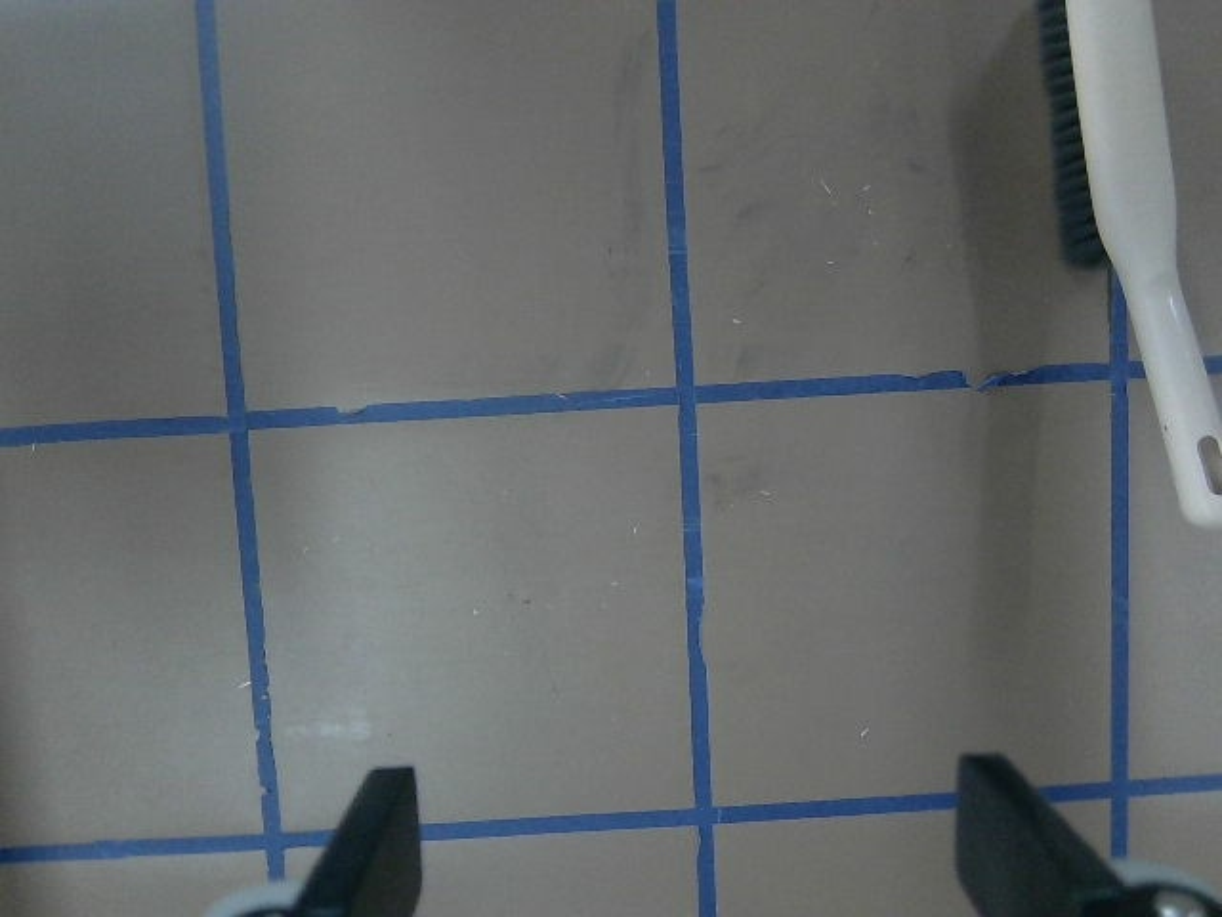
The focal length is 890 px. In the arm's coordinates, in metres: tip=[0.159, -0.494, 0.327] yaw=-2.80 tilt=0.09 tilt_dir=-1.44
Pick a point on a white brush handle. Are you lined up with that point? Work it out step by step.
White brush handle: at (1117, 81)
Spot straight below the gripper: (632, 555)
Gap right in the picture ≈ 0.233 m
Gap up in the picture ≈ 0.228 m
Picture right, in the arm's axes = (cos(yaw), sin(yaw)) = (cos(-2.80), sin(-2.80)) = (-0.942, -0.335)
Picture up, in the arm's axes = (-sin(yaw), cos(yaw)) = (0.335, -0.942)
Move = gap right · picture right + gap up · picture up = 0.233 · (-0.942, -0.335) + 0.228 · (0.335, -0.942) = (-0.143, -0.293) m
Goal = tip + move = (0.159, -0.494) + (-0.143, -0.293) = (0.016, -0.787) m
Distance to move = √((-0.143)² + (-0.293)²) = 0.326 m
Lined up (within 0.02 m)? 0.326 ≥ 0.02, so no
